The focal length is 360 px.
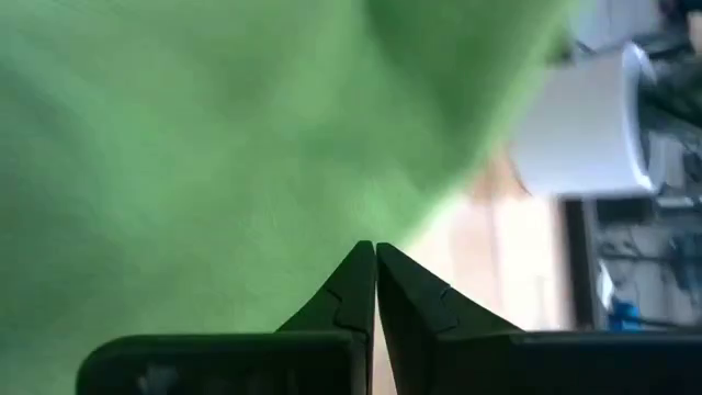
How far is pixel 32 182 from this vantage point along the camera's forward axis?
3.40 inches

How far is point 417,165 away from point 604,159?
0.130 m

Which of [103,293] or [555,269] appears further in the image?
[555,269]

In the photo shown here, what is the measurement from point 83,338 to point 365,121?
12.7cm

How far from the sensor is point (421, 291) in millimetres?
72

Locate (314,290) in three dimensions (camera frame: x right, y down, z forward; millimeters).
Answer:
(-14, 36, 139)

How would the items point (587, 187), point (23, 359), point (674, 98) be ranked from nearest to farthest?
point (23, 359)
point (674, 98)
point (587, 187)

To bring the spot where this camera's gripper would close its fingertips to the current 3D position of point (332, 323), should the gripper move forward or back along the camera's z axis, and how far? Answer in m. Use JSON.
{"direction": "back", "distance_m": 0.049}

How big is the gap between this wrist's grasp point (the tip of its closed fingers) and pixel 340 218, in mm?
44

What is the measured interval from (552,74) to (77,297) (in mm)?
291

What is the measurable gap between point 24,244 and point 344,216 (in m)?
0.101

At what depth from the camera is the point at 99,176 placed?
3.75 inches

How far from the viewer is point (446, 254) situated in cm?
20.0

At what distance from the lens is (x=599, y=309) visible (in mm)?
320

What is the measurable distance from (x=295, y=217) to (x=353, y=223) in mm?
30

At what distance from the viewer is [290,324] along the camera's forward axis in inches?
2.41

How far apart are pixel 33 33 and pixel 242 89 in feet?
0.182

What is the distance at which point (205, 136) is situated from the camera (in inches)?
4.53

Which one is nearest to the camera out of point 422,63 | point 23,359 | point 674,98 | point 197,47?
point 23,359

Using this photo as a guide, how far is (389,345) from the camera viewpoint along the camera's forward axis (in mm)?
86

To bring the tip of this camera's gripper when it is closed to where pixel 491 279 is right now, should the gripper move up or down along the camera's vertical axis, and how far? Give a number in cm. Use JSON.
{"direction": "down", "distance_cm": 3.5}

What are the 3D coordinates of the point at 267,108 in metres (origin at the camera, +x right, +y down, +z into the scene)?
(-0.030, -0.033, 0.131)

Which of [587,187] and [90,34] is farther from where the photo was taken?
[587,187]

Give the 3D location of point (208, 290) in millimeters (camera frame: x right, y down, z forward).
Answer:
(-44, 29, 112)

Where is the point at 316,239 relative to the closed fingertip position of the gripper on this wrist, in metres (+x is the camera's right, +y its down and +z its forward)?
(-0.024, -0.002, 0.032)

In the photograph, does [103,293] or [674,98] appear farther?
[674,98]

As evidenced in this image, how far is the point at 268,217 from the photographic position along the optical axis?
128 mm
